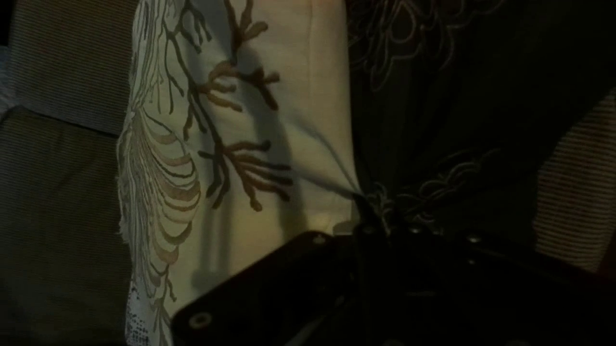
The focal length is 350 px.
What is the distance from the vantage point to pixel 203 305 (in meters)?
0.09

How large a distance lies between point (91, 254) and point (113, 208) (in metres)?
0.11

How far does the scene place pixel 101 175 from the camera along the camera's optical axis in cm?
67.1

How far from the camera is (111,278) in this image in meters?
0.71

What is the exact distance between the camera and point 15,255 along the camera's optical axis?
0.68m

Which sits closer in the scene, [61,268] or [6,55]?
[6,55]

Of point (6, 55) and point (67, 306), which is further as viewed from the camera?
point (67, 306)

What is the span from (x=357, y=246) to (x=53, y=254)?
0.77 metres

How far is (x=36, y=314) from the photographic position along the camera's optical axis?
703 millimetres

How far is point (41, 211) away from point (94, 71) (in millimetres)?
284

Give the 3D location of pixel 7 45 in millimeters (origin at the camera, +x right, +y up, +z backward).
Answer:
(-534, 229, -623)

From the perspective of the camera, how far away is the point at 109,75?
62.0cm

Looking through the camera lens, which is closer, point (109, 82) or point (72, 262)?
point (109, 82)

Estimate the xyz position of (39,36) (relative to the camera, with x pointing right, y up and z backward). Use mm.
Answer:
(-456, 233, -594)

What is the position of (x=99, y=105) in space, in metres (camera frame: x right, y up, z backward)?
(-0.376, 0.124, -0.631)

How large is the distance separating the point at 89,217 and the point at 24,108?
22.3 centimetres

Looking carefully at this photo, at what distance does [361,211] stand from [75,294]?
2.551 feet

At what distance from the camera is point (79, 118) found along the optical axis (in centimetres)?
63.6

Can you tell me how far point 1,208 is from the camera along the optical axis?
0.65 m

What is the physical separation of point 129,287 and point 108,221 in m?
0.15

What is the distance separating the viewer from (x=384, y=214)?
5.72 inches
